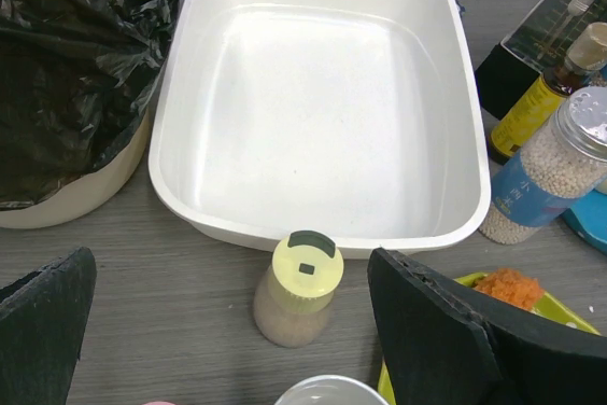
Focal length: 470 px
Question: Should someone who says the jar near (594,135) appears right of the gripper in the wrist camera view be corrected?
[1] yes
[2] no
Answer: 2

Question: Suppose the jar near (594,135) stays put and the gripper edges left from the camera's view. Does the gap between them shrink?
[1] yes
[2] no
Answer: 2

